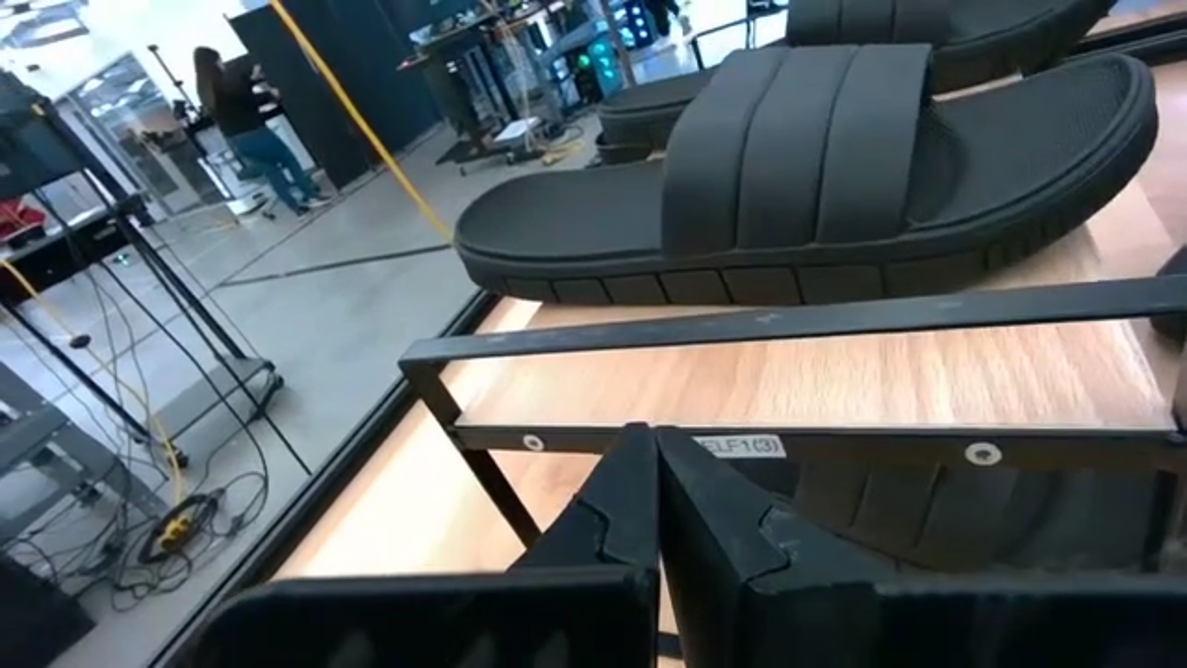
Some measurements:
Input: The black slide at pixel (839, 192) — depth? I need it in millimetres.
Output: 176 millimetres
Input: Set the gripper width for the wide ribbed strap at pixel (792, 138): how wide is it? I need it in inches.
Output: 2.8 inches
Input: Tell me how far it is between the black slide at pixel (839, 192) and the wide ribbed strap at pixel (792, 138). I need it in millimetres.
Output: 22 millimetres
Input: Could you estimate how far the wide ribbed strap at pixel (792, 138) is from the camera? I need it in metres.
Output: 0.183 metres
